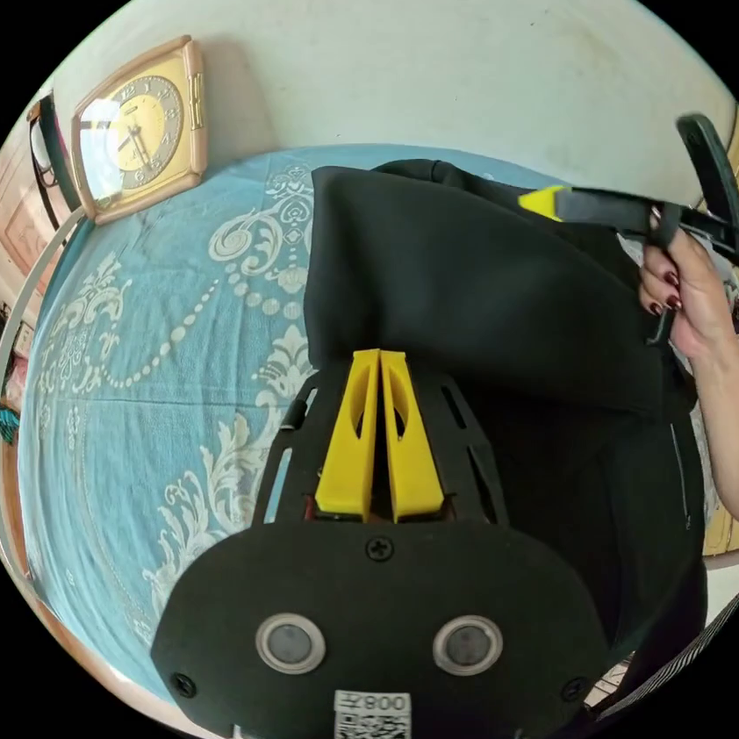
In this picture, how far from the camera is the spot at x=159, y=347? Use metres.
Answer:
0.225 m
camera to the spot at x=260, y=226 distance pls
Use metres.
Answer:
0.301 m
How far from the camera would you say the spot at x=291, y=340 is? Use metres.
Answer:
0.233 m
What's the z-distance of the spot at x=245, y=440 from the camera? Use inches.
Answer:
7.6 in
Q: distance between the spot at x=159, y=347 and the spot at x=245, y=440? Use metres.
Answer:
0.165 m
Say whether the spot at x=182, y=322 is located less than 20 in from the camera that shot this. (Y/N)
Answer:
Y
